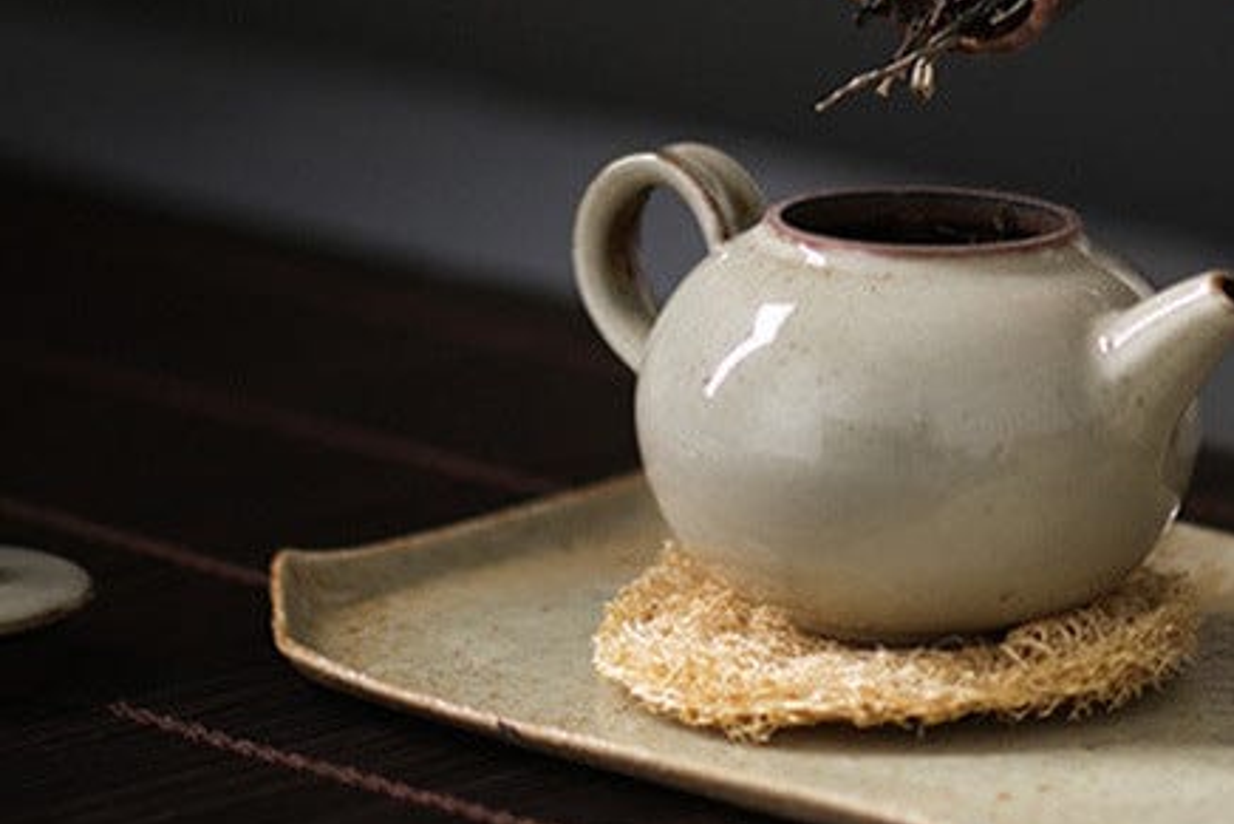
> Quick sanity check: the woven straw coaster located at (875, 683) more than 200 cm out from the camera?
Nope
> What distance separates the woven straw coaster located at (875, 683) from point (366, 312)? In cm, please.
I get 34 cm.
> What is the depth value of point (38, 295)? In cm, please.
Maybe 110 cm.
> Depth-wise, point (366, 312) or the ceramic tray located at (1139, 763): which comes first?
The ceramic tray located at (1139, 763) sits closer.
